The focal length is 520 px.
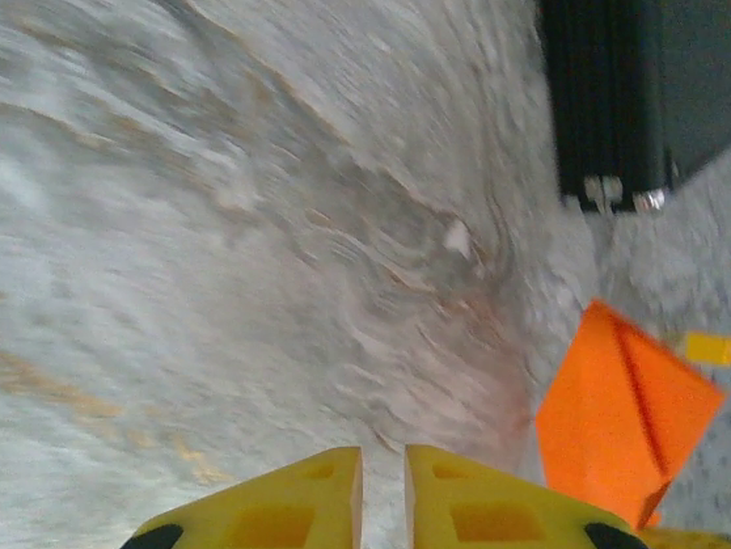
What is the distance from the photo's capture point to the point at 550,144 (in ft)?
1.10

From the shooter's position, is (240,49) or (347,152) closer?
(240,49)

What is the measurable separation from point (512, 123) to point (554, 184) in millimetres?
63

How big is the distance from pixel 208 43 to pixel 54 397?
0.12 metres

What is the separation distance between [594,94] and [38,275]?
0.994ft

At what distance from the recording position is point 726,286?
2.218 ft

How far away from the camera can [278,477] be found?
0.252 ft

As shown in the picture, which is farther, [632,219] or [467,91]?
[632,219]

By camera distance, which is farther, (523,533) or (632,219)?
(632,219)

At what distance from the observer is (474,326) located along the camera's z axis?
29.7 centimetres

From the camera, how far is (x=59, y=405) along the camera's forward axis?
0.16 m

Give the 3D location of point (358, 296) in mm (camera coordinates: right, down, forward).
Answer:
(-3, 10, 234)

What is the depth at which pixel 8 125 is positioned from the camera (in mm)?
142

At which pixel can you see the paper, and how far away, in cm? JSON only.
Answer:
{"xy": [624, 418], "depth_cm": 26.5}

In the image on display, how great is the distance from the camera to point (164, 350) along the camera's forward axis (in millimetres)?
176

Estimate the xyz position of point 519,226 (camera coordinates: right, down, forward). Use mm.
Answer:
(96, -30, 319)

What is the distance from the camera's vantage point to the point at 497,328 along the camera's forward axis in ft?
1.02

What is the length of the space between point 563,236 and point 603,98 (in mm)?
95
